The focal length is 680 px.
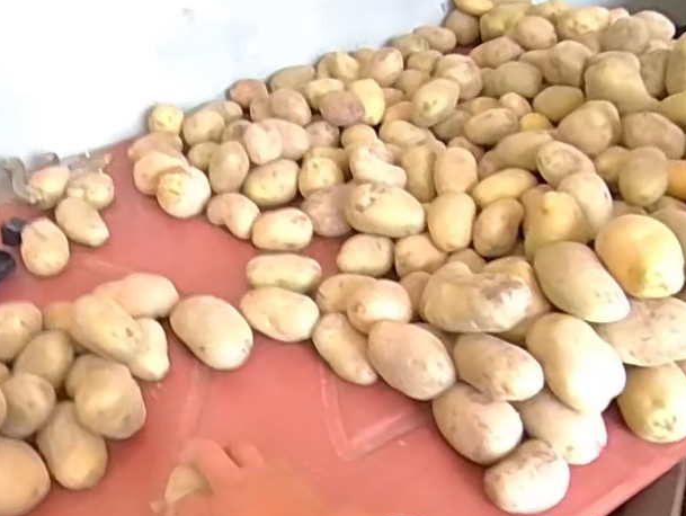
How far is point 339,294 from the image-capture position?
68.1cm

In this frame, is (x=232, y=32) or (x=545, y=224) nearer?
(x=545, y=224)

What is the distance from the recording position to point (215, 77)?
1.016 metres

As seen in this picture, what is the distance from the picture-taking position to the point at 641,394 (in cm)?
59.8

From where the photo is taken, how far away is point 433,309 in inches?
24.81

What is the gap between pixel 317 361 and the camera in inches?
26.77

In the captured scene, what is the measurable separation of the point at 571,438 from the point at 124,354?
0.400m

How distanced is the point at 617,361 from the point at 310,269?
318 millimetres

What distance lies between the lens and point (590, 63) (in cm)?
84.8

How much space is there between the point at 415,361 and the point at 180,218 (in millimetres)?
384

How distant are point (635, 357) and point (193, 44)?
71.9 centimetres

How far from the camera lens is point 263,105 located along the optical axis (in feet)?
3.164

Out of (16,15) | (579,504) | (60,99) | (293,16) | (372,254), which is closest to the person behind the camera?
(579,504)

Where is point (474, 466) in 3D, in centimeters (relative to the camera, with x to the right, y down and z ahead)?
(11.2, 17.8, 58.0)

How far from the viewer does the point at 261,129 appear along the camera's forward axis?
0.851m

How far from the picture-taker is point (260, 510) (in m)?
0.466

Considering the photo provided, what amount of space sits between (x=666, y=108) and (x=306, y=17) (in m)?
0.529

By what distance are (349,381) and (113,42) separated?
580 millimetres

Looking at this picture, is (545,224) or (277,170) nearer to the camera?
(545,224)

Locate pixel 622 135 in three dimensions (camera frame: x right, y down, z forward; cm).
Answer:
(31.9, -14.0, 78.4)

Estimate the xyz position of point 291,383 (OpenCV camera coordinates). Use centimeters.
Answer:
(-5.1, 12.4, 66.3)

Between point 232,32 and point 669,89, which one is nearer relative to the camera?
point 669,89

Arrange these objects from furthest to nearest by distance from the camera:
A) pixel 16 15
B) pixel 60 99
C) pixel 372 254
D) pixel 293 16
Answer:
1. pixel 293 16
2. pixel 60 99
3. pixel 16 15
4. pixel 372 254
